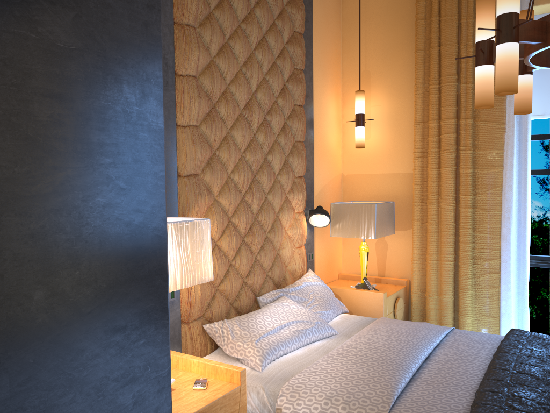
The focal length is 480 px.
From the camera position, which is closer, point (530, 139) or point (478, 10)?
point (478, 10)

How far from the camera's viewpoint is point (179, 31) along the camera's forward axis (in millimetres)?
2742

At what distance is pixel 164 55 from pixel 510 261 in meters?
3.09

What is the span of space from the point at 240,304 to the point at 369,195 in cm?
200

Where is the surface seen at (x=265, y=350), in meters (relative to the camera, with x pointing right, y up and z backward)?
(-0.06, -0.78, -2.76)

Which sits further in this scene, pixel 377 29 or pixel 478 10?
pixel 377 29

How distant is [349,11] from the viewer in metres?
4.69

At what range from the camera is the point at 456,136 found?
4.05 metres

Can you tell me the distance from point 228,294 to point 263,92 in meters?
1.46

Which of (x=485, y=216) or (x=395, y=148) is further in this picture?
(x=395, y=148)

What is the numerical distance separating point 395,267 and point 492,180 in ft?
3.94

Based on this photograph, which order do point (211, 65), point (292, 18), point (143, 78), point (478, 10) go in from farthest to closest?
point (292, 18), point (211, 65), point (478, 10), point (143, 78)

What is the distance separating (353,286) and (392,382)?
1.86 meters

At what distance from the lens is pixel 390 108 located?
4524 millimetres

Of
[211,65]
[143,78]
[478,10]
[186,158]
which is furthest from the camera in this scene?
[211,65]

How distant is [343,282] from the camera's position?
15.3 feet

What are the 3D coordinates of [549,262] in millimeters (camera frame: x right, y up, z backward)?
(2364, -398, -4105)

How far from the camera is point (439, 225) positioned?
416cm

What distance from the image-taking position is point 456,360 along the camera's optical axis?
9.02 feet

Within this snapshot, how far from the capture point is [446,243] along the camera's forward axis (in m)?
4.09

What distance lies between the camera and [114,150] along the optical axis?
962 millimetres

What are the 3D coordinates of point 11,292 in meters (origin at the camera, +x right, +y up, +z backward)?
(-0.44, -0.13, -0.79)

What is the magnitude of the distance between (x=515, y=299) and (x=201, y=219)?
2996mm
